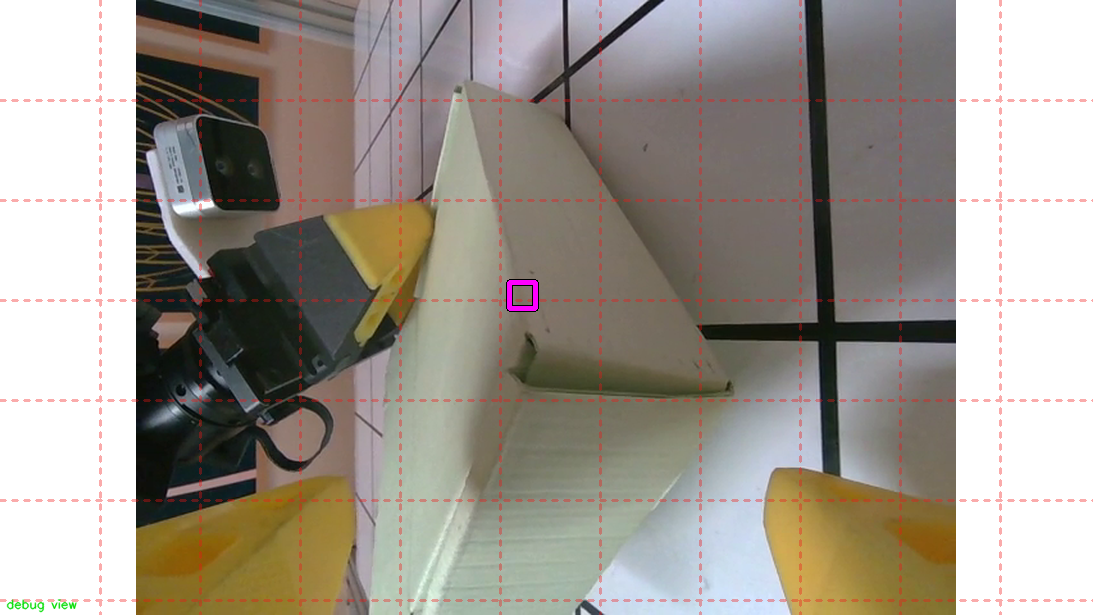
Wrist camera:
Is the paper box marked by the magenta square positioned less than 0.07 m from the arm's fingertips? yes
